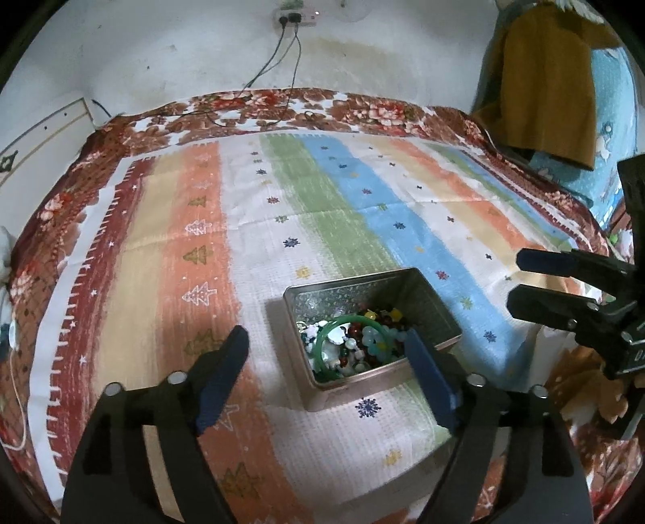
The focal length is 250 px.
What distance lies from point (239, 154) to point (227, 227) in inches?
11.52

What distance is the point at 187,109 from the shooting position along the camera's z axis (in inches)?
28.93

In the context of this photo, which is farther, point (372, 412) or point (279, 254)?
point (279, 254)

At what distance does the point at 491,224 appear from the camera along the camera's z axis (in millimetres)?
486

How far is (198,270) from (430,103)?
1467 mm

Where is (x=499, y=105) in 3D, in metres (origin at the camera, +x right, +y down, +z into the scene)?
(1.020, -0.950, 0.953)

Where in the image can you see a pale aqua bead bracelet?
(377, 339)

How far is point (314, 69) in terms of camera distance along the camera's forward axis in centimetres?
86.4

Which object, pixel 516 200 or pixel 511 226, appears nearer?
pixel 511 226

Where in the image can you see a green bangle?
(323, 343)

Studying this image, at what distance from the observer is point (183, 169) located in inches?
18.59

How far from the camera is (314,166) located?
0.539m

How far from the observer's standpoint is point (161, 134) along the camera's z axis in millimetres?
611

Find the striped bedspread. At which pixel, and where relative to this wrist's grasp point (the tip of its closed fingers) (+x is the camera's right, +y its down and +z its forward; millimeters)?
(250, 210), offset (-127, -129, 264)

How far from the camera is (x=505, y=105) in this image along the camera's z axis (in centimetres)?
85.6

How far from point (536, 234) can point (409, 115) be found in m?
0.784

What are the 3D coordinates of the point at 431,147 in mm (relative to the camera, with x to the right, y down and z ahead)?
(413, -467, 831)

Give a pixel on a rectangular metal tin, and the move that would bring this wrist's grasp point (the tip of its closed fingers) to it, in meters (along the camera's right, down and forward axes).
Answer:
(431, 306), offset (0.107, 0.006, 0.102)

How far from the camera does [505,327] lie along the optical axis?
28.3 cm

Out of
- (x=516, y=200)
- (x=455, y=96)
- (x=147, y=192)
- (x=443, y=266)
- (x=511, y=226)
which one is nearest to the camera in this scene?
(x=443, y=266)

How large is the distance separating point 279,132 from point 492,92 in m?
1.369
